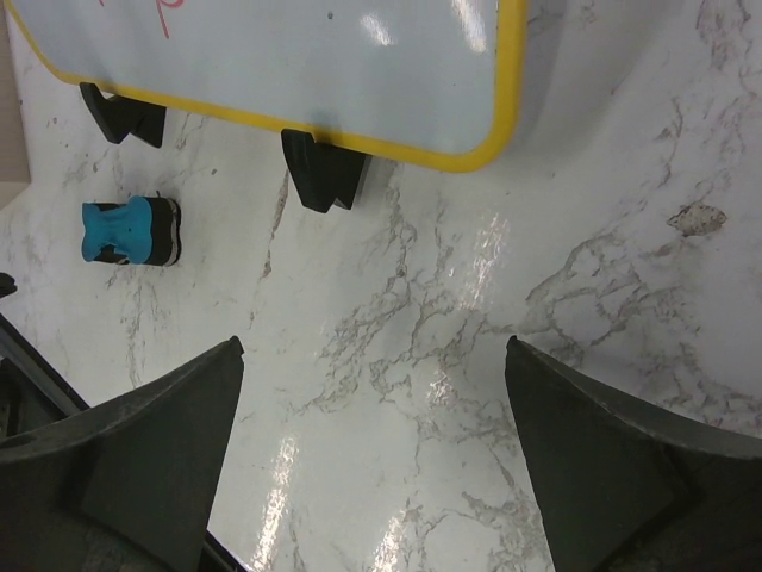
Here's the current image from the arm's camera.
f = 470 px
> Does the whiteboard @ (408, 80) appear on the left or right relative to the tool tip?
right
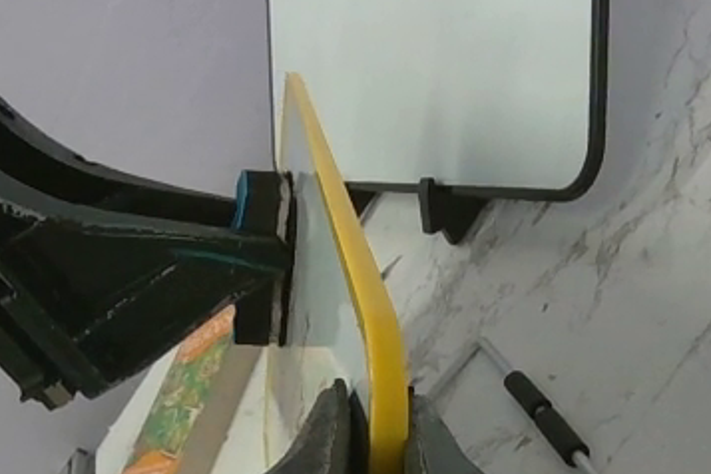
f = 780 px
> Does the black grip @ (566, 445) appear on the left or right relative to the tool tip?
right
